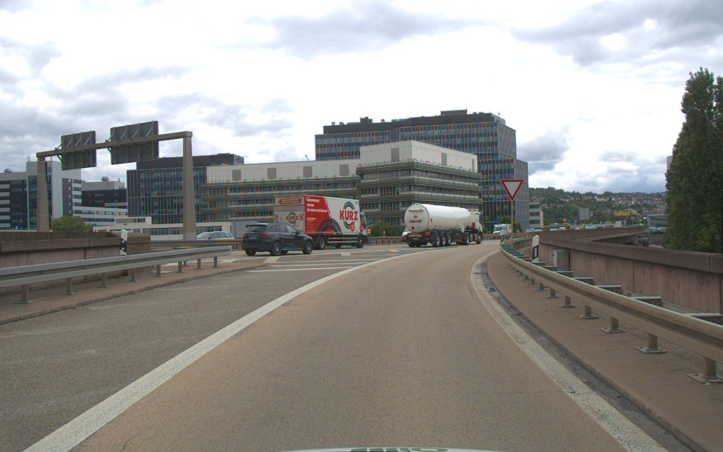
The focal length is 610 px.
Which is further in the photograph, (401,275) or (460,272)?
(460,272)

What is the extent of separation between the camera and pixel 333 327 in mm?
9241

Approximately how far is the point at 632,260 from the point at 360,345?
5.60 m

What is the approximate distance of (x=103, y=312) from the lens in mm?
10665

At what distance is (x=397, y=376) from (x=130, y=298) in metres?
8.10

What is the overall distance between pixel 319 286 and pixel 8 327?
25.1ft

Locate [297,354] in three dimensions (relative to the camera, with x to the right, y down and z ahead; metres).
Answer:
(-0.85, 1.53, 7.36)

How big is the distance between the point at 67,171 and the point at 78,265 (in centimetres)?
3663

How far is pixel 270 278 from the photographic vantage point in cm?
1754

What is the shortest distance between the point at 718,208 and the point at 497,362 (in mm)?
52562

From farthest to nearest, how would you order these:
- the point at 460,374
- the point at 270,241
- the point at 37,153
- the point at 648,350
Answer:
1. the point at 37,153
2. the point at 270,241
3. the point at 648,350
4. the point at 460,374

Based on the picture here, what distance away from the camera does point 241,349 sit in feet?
24.9

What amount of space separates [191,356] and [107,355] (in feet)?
3.20

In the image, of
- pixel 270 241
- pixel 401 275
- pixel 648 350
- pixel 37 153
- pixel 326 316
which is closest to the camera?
pixel 648 350

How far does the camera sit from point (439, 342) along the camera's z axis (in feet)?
27.1

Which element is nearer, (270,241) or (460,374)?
(460,374)

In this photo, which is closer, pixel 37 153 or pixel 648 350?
pixel 648 350

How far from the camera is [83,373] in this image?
20.8ft

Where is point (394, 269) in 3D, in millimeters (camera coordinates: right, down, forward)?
(970, 1604, 21963)

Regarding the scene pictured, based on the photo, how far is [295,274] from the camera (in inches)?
758

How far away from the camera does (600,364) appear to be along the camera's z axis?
6.75 meters

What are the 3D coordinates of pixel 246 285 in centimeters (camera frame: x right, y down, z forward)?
(-307, 153, 1544)

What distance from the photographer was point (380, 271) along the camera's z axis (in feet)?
67.6
